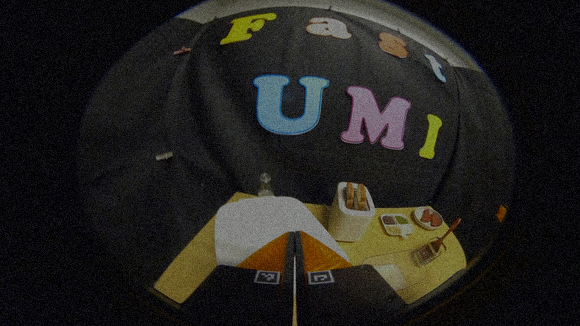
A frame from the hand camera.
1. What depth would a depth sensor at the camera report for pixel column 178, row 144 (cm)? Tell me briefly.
It's about 60.8 cm away.
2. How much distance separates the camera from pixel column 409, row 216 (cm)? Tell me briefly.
Looks like 50.6 cm.
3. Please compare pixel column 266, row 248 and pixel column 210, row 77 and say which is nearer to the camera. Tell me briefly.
Pixel column 266, row 248 is closer to the camera.
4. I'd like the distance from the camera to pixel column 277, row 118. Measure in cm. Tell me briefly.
59.3 cm from the camera.
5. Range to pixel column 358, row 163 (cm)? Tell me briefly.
Looks like 61.5 cm.
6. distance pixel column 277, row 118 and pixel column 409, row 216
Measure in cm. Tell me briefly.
I get 82.5 cm.
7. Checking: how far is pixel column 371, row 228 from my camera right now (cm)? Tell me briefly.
It's 47.6 cm away.
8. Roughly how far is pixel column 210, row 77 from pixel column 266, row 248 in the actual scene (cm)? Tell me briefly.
It comes to 78.6 cm.
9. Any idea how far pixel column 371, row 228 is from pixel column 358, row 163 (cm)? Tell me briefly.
~33.0 cm
